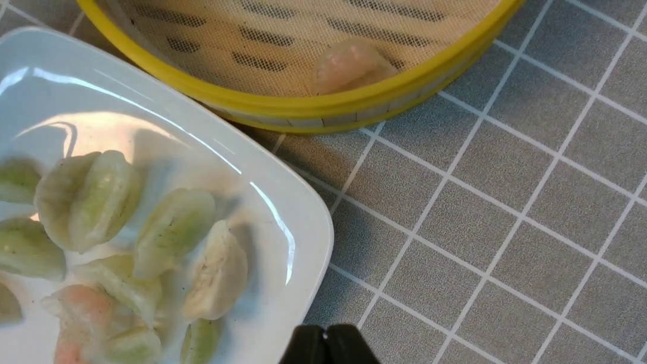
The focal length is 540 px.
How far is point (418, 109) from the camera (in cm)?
32.5
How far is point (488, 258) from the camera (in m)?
0.322
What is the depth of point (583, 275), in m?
0.316
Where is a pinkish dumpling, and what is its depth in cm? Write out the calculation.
Location: (352, 62)
Endpoints: (314, 75), (382, 55)
Span in pixels = √((382 - 314)² + (75 - 55)²) = 71 px
True span ≈ 3.7 cm
Distance = focal length × true span / span in pixels = 540 × 3.7 / 71 = 28.1 cm
